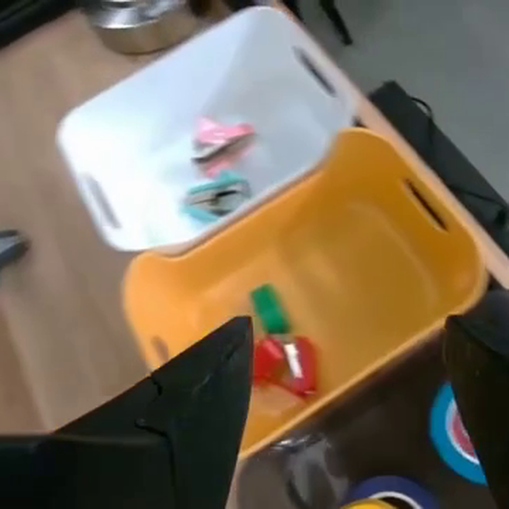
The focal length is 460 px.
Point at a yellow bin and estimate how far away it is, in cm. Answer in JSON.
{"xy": [358, 246], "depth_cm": 36.0}
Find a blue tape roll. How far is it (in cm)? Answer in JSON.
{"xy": [450, 439], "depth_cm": 26.0}
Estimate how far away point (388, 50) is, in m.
1.541
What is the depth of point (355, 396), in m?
0.324
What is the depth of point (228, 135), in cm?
37.7
